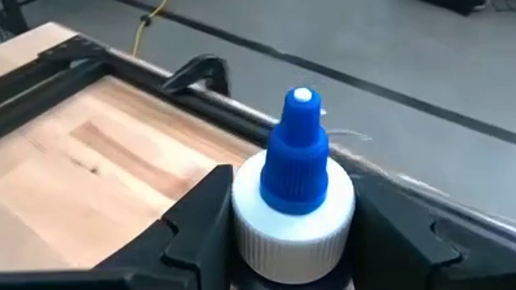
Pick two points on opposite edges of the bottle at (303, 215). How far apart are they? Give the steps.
Actual size ≈ 2.4 cm
Edge pixels: (234, 213), (351, 218)
Apparent size = √((351 − 234)² + (218 − 213)²) = 117 px
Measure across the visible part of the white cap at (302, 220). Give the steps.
Actual size ≈ 2.3 cm
Edge pixels: (236, 212), (350, 226)
Apparent size = √((350 − 236)² + (226 − 212)²) = 115 px
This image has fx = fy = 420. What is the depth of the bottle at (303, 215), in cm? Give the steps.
Distance = focal length × actual size ÷ apparent size = 420 × 2.4 ÷ 117 = 8.6 cm
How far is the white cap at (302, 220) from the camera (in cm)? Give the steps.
Distance = focal length × actual size ÷ apparent size = 420 × 2.3 ÷ 115 = 8.4 cm
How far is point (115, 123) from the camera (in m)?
0.444
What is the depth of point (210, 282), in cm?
6.9
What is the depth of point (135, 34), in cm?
236.5
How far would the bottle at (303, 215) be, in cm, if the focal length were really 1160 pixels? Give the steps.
Distance = focal length × actual size ÷ apparent size = 1160 × 2.4 ÷ 117 = 23.8 cm
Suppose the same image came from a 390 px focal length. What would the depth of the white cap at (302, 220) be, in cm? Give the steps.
Distance = focal length × actual size ÷ apparent size = 390 × 2.3 ÷ 115 = 7.8 cm
